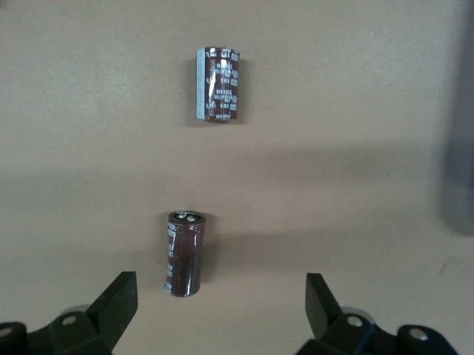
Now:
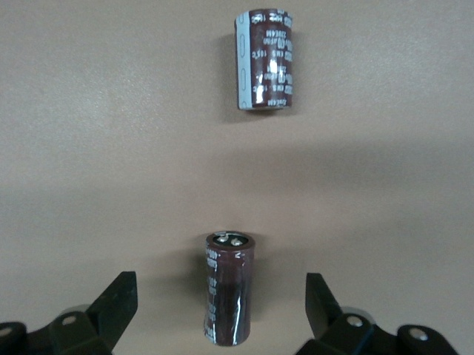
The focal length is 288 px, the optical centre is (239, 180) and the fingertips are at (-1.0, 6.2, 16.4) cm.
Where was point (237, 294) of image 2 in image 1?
[189, 258]
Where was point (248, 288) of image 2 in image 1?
[199, 253]
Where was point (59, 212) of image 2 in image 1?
[54, 188]
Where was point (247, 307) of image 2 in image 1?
[198, 268]
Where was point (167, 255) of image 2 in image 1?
[138, 226]
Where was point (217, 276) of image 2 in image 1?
[174, 243]
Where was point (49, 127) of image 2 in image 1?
[50, 121]
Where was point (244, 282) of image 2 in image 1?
[196, 248]
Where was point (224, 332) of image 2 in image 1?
[179, 286]
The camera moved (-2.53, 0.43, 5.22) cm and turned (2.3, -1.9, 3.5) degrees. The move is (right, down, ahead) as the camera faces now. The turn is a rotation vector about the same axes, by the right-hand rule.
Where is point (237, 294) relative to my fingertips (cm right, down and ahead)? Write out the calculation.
In image 1: (189, 258)
Lens distortion: small
Corrected for the turn = (189, 258) rotated by (-2.3, 1.9, -3.5) degrees = (203, 273)
Parallax in x = 203 - 237 = -34 px
Pixels from centre = 203 - 239 = -36 px
Depth = (focal length * move right - pixels from centre * move ahead) / parallax = (288 * (-2.53) - (-36) * 5.22) / (-34) = (-728.64 - (-187.92)) / (-34) = -540.72 / (-34) = 15.9 cm
Right of the camera = (x - centre x) * depth / focal length = (237 - 239) * 15.9 / 288 = -0.1 cm
Down from the camera = (y - centre y) * depth / focal length = (294 - 180) * 15.9 / 288 = 6.3 cm
From the fingertips = (right, down, depth) - fingertips = (-0.1, 6.3, 15.9) - (-1.0, 6.2, 16.4) = (0.9, 0.1, -0.5) cm
Would closing now pinch that exact spot? yes
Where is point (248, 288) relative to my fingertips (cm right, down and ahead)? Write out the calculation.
In image 1: (199, 253)
Lens distortion: small
Corrected for the turn = (199, 253) rotated by (-2.3, 1.9, -3.5) degrees = (213, 267)
Parallax in x = 213 - 248 = -35 px
Pixels from centre = 213 - 239 = -26 px
Depth = (focal length * move right - pixels from centre * move ahead) / parallax = (288 * (-2.53) - (-26) * 5.22) / (-35) = (-728.64 - (-135.72)) / (-35) = -592.92 / (-35) = 16.9 cm
Right of the camera = (x - centre x) * depth / focal length = (248 - 239) * 16.9 / 288 = 0.5 cm
Down from the camera = (y - centre y) * depth / focal length = (288 - 180) * 16.9 / 288 = 6.3 cm
From the fingertips = (right, down, depth) - fingertips = (0.5, 6.3, 16.9) - (-1.0, 6.2, 16.4) = (1.5, 0.1, 0.5) cm
Would closing now pinch that exact spot? yes
